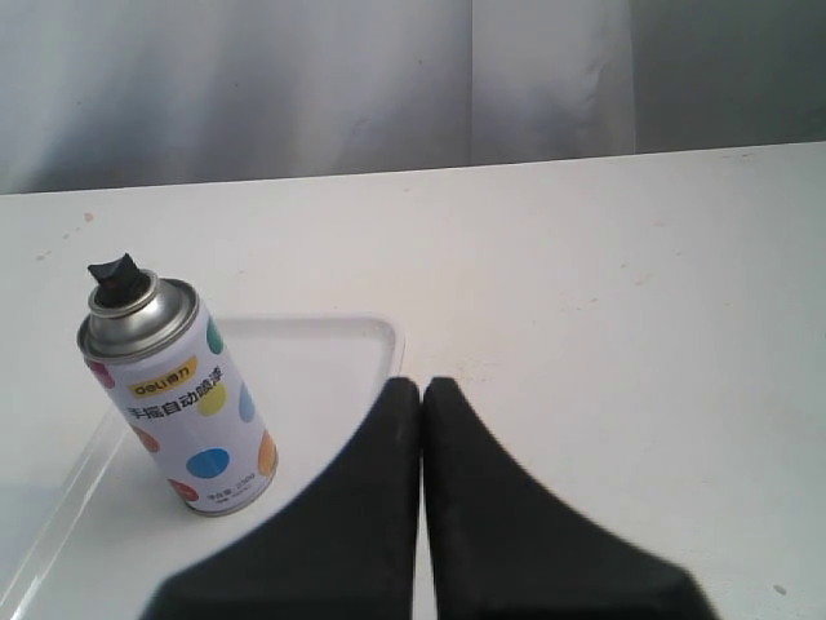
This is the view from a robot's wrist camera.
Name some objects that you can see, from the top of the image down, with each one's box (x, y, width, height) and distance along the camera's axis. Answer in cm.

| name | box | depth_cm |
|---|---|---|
| white spray paint can | [77, 254, 200, 261] | 29.6 |
| white plastic tray | [0, 315, 404, 305] | 37.4 |

